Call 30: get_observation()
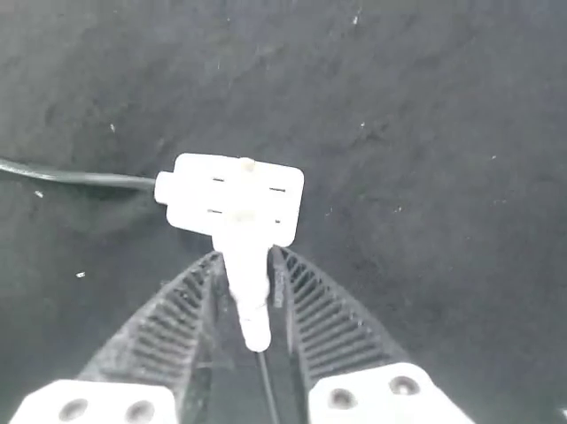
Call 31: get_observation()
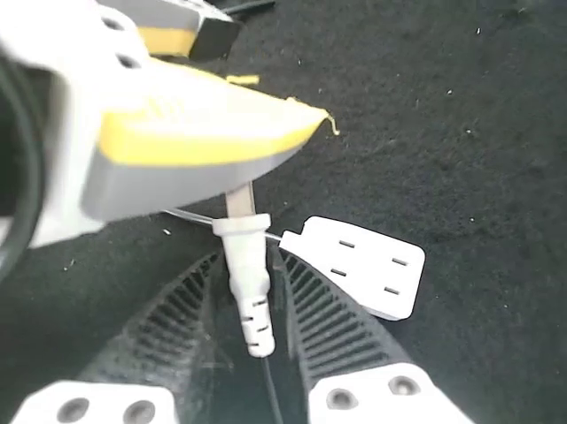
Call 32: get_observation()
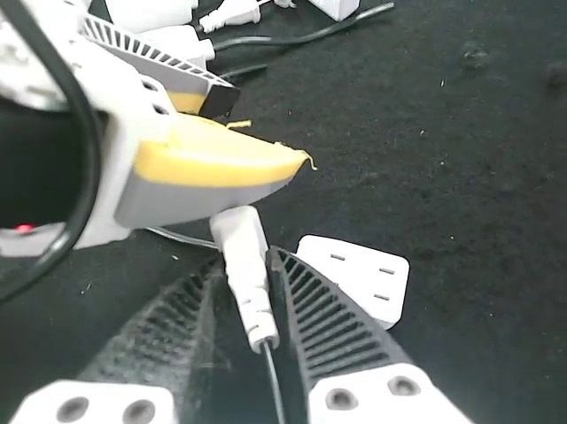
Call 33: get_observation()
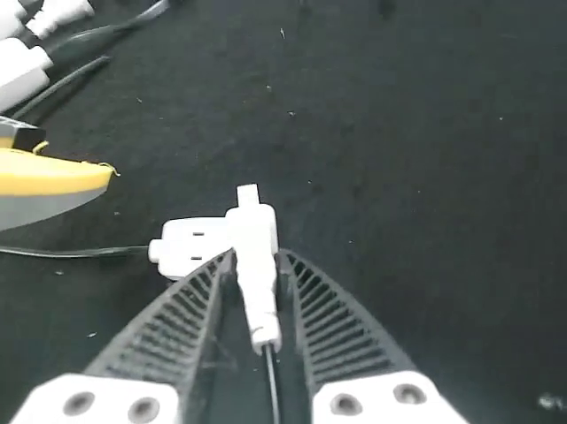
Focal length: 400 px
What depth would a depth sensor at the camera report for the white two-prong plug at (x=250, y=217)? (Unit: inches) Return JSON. {"value_in": 5.1}
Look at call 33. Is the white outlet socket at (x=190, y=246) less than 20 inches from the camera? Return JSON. {"value": true}
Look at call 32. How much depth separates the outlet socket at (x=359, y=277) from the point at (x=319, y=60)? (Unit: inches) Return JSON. {"value_in": 3.6}
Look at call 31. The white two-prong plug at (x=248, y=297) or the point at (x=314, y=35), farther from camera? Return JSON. {"value": "point at (x=314, y=35)"}
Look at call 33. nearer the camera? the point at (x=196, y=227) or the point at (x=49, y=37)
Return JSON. {"value": "point at (x=196, y=227)"}
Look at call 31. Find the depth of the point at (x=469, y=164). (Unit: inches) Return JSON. {"value_in": 7.7}
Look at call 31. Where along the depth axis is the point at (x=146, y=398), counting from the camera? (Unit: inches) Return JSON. {"value_in": 2.9}
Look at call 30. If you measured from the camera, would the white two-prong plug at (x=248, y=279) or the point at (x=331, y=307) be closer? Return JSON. {"value": "point at (x=331, y=307)"}
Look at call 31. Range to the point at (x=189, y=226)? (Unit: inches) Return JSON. {"value_in": 7.1}
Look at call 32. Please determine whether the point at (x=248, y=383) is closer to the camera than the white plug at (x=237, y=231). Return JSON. {"value": false}
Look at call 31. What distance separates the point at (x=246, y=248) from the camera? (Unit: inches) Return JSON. {"value_in": 4.6}
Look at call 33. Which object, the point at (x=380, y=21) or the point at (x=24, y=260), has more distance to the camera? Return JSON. {"value": "point at (x=380, y=21)"}
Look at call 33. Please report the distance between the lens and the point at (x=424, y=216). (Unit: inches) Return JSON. {"value_in": 8.4}
